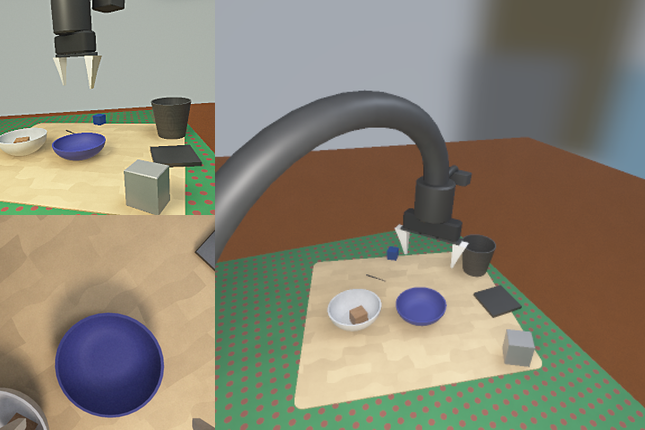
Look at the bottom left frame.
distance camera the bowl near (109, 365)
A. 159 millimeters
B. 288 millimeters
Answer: B. 288 millimeters
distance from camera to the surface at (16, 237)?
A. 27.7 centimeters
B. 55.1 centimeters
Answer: A. 27.7 centimeters
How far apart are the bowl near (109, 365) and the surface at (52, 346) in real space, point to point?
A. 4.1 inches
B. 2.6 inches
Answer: B. 2.6 inches
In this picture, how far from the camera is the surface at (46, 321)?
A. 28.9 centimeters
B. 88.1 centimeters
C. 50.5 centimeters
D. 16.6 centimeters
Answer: A. 28.9 centimeters
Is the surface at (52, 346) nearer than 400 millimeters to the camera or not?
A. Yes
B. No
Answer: A. Yes
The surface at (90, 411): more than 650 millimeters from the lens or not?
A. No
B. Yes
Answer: A. No
